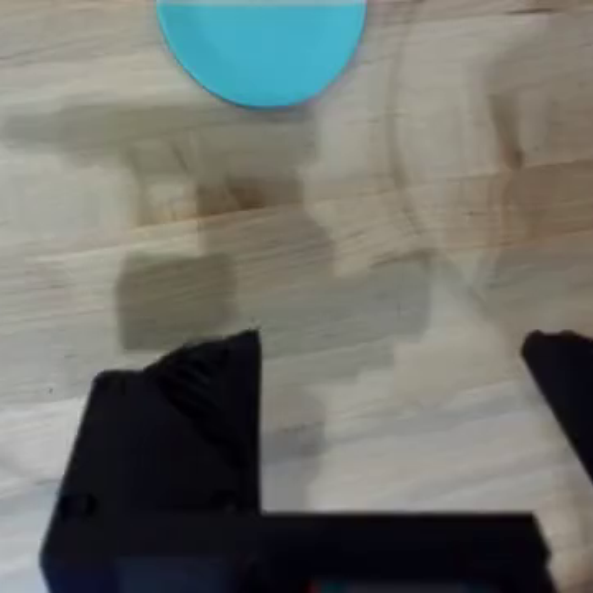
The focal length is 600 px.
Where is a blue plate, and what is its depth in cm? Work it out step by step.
Location: (264, 50)
Endpoints: (173, 53), (351, 53)
Apparent span = 351 - 173 = 178 px
Real span ≈ 9.8 cm
Distance from the camera = focal length * real span / apparent span = 600 * 9.8 / 178 = 33.0 cm
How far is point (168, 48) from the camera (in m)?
0.325
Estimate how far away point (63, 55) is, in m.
0.316
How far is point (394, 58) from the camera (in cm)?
34.7
